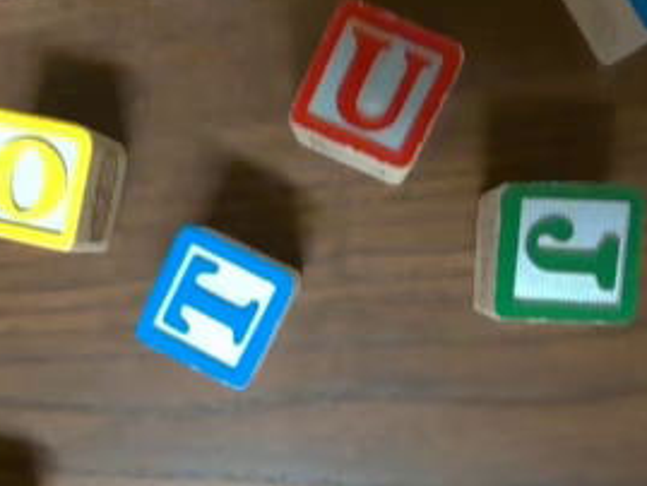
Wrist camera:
Before I do anything, I need to know how wide the blue-framed cube at [222, 294] is.
3.1cm

The blue-framed cube at [222, 294] from the yellow cube at [46, 167], distance?
5.2cm

Give me the depth of the yellow cube at [46, 167].
18.7cm

How far from the camera would you say the blue-framed cube at [222, 294] is?
18.4cm

